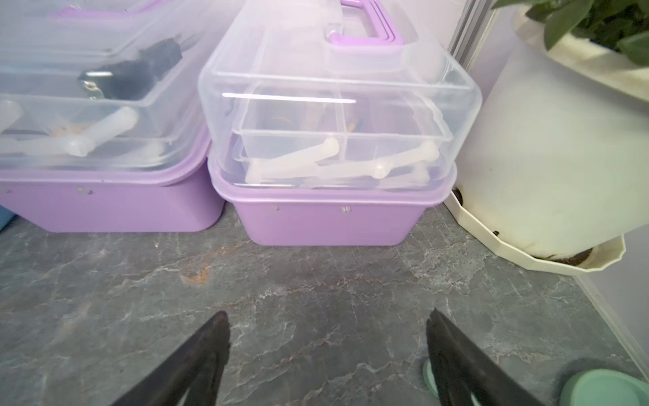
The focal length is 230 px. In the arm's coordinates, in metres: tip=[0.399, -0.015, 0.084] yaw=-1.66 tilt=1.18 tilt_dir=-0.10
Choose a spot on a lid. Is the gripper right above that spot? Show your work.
Lid: at (339, 100)
Spot straight below the gripper: (321, 358)
Error right in the picture ≈ 0.004 m
Error up in the picture ≈ 0.088 m
Picture right, in the arm's axes = (cos(yaw), sin(yaw)) = (cos(-1.66), sin(-1.66)) = (-0.089, -0.996)
Picture up, in the arm's axes = (-sin(yaw), cos(yaw)) = (0.996, -0.089)
Move = error right · picture right + error up · picture up = 0.004 · (-0.089, -0.996) + 0.088 · (0.996, -0.089) = (0.087, -0.012) m
Target = tip + move = (0.399, -0.015) + (0.087, -0.012) = (0.486, -0.027) m
Distance to move = √(0.087² + (-0.012)²) = 0.088 m
Lined up (within 0.02 m)? 0.088 ≥ 0.02, so no
